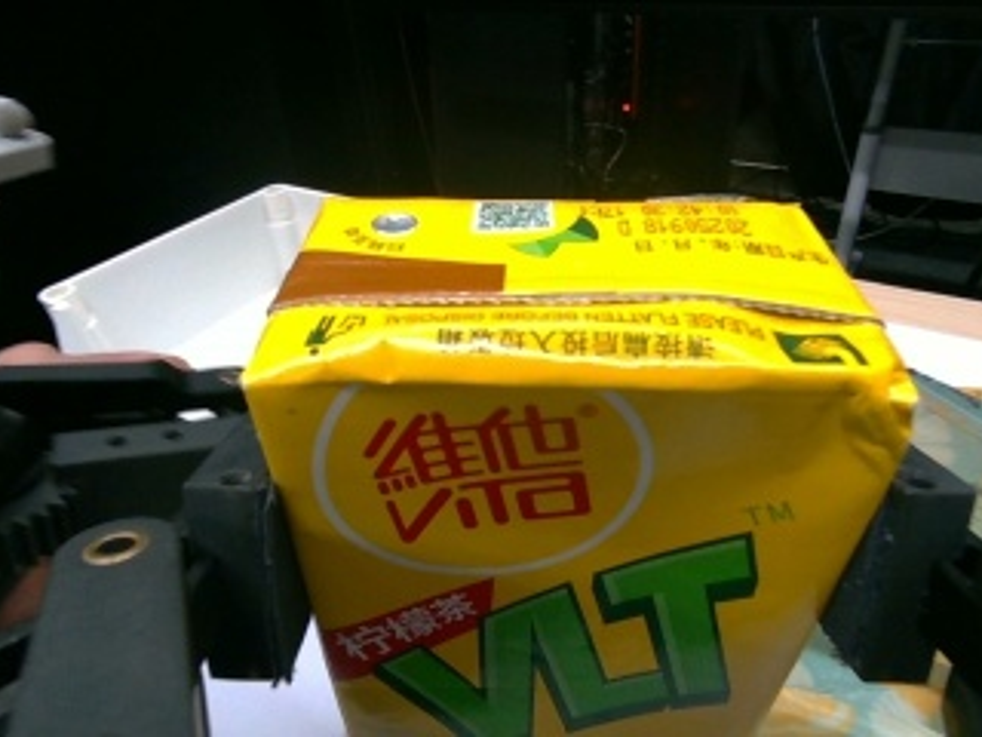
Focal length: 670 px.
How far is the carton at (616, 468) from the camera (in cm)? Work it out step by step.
Actual size ~ 6.3 cm
Opposite edges: (271, 468), (897, 468)
Apparent size = 897 - 271 = 626 px
Distance = focal length * actual size / apparent size = 670 * 6.3 / 626 = 6.7 cm
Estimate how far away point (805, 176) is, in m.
1.94
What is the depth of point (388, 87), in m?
1.53
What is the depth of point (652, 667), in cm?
8.4
